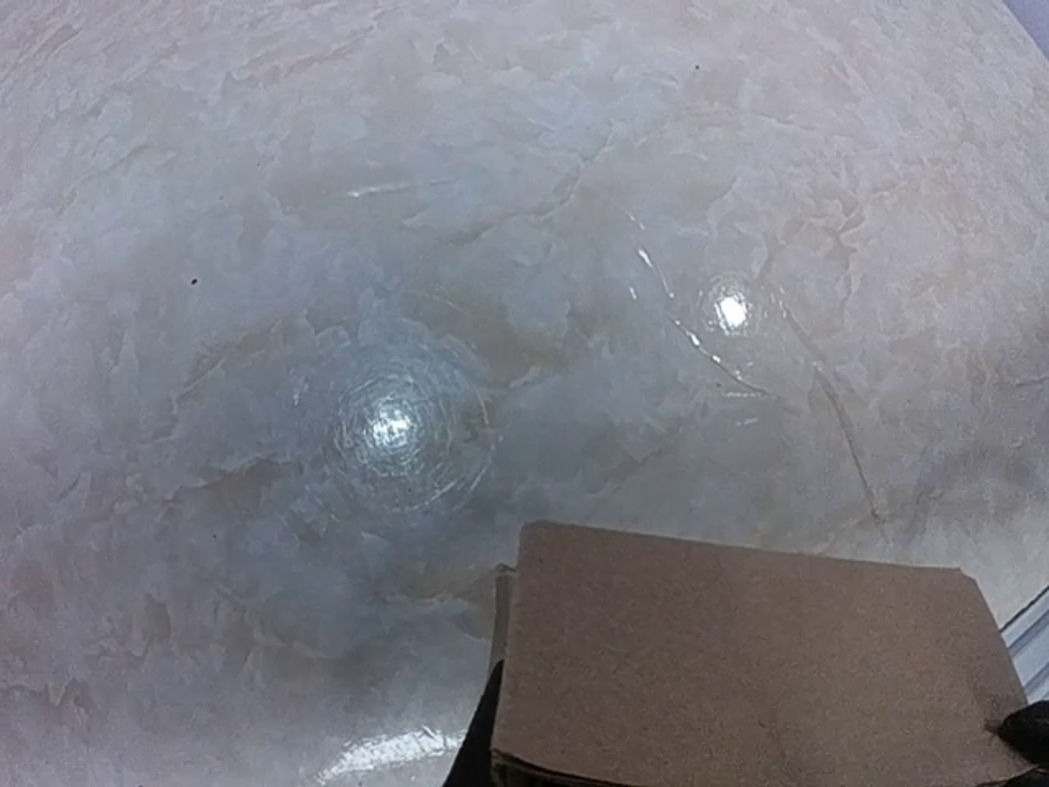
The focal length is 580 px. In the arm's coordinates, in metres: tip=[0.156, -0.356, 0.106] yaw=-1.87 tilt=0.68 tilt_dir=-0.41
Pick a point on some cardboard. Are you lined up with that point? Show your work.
Cardboard: at (672, 663)
Spot straight below the gripper: (506, 607)
Offset right in the picture ≈ 0.021 m
Offset up in the picture ≈ 0.006 m, after correcting for the viewing angle (in raw pixels, the point is below the landing spot)
Picture right, in the arm's axes = (cos(yaw), sin(yaw)) = (cos(-1.87), sin(-1.87)) = (-0.295, -0.956)
Picture up, in the arm's axes = (-sin(yaw), cos(yaw)) = (0.956, -0.295)
Move = offset right · picture right + offset up · picture up = 0.021 · (-0.295, -0.956) + 0.006 · (0.956, -0.295) = (0.000, -0.022) m
Target = tip + move = (0.156, -0.356) + (0.000, -0.022) = (0.156, -0.378) m
Length of the move = √(0.000² + (-0.022)²) = 0.022 m
Lined up (within 0.02 m)? 0.022 ≥ 0.02, so no
